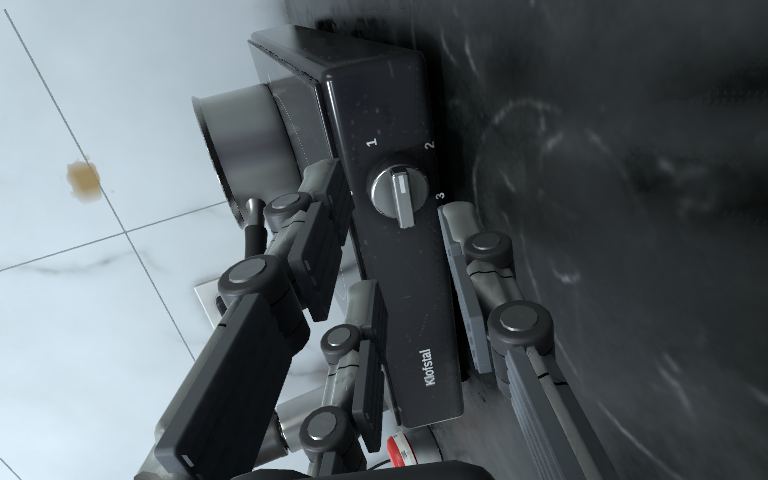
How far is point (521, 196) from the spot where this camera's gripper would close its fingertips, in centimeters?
7.3

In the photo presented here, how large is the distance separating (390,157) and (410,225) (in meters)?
0.038

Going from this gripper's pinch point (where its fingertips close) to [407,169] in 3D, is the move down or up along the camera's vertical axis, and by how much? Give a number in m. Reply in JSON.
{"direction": "up", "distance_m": 0.045}

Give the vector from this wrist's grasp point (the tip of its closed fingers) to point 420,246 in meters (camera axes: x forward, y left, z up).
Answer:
(0.115, -0.015, 0.005)

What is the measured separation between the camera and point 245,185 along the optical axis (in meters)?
0.395

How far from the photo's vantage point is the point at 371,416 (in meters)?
0.131

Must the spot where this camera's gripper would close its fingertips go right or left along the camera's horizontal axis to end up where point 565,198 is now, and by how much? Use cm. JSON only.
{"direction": "right", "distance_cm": 6.2}

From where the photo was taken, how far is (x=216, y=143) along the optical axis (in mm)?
380

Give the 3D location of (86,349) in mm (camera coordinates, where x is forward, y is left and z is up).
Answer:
(629, 430, -158)

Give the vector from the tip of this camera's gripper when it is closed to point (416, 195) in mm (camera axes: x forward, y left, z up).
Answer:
(79, -10, 33)

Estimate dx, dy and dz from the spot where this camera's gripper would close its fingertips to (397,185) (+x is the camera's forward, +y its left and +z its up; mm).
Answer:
(63, 1, 36)

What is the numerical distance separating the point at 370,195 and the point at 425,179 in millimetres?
30

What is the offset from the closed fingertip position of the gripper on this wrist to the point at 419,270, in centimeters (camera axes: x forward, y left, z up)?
(12.4, -1.5, -1.1)

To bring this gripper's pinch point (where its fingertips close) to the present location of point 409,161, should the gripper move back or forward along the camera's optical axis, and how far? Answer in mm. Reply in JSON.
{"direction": "forward", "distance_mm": 74}

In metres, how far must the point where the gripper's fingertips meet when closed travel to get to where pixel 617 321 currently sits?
0.083

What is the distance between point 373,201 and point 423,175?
3.0 cm

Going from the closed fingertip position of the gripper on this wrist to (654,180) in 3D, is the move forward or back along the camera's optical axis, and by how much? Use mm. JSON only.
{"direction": "back", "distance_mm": 27}

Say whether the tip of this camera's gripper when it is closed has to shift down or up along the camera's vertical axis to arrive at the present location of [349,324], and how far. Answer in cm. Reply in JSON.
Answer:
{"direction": "down", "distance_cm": 2.2}

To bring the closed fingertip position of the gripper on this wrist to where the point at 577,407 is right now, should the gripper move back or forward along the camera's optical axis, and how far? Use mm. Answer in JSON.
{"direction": "back", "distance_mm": 68}

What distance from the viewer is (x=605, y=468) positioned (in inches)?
2.93
